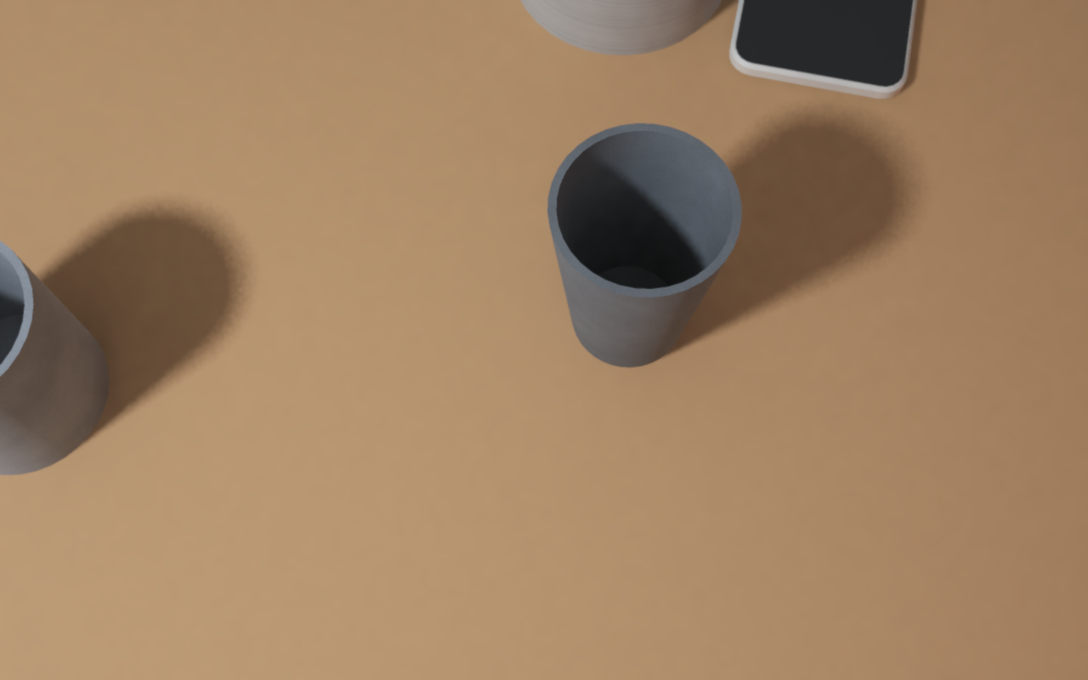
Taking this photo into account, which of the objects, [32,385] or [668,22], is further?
[668,22]

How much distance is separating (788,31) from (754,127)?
0.154ft

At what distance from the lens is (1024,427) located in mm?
490

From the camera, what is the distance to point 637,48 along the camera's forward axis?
54.8 centimetres

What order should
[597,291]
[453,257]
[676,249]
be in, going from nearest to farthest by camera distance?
[597,291] < [676,249] < [453,257]

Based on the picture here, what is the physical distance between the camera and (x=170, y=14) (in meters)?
0.560

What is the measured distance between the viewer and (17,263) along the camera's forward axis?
1.412 ft

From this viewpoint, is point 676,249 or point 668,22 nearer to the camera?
point 676,249

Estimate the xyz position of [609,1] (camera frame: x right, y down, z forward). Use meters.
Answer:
(0.027, -0.140, 0.516)

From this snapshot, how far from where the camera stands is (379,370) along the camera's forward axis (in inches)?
19.66

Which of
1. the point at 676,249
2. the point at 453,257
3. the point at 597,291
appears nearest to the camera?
the point at 597,291

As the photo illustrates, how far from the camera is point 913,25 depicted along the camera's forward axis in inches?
21.62

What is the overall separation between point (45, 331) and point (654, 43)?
28.0 centimetres

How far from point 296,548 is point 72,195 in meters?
0.184

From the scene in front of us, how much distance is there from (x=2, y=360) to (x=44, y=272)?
0.042m

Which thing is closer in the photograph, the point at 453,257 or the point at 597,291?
the point at 597,291

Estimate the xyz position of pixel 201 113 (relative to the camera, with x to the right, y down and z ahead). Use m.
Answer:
(-0.149, -0.099, 0.542)

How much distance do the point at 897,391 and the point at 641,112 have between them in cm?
16.1

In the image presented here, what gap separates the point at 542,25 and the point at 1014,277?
0.754ft

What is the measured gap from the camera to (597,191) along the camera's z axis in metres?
0.455

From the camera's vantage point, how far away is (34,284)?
43.2 cm

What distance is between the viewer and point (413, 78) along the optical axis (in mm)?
548

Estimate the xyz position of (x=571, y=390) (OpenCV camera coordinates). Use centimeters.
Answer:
(1.1, 2.0, 49.6)
